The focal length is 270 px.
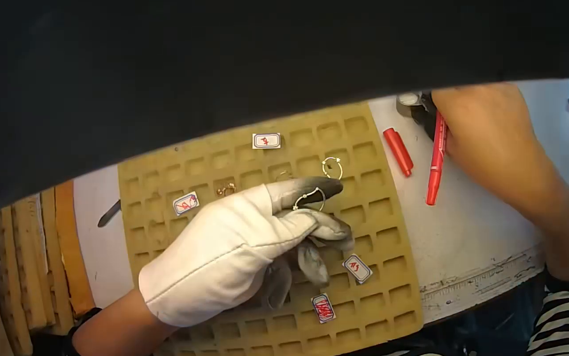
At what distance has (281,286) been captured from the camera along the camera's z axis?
16.7cm

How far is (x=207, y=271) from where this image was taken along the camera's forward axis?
0.450 feet

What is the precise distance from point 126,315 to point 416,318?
0.229 meters

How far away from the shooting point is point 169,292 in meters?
0.136

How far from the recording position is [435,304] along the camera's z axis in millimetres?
203

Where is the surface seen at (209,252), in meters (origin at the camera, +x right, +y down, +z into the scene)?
(-0.041, 0.041, 0.141)

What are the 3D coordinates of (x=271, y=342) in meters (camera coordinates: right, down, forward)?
(-0.011, 0.139, 0.201)

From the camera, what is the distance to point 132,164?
24.9 centimetres

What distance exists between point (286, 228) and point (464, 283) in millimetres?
190

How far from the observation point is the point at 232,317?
211 millimetres

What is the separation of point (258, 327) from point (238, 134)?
6.76 inches

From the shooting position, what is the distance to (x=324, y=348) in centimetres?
19.5

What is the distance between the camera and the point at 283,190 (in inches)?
6.53

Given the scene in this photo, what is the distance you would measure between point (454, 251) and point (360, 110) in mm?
159

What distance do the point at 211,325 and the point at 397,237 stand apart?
0.588 ft

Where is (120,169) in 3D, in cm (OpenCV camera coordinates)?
(-17.2, -0.9, 24.9)

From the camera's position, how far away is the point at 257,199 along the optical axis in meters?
0.162
